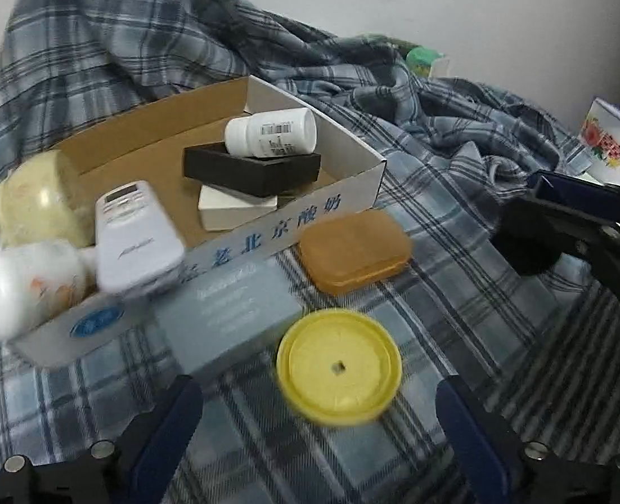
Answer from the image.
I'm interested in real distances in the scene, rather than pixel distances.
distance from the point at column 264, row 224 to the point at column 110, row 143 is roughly 7.4 inches
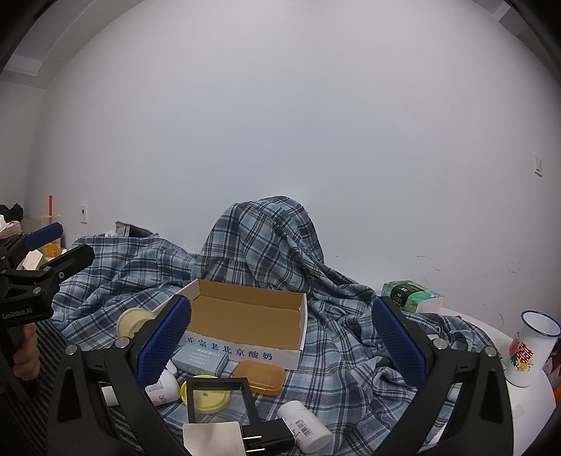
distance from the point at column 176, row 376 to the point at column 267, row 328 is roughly 7.3 inches
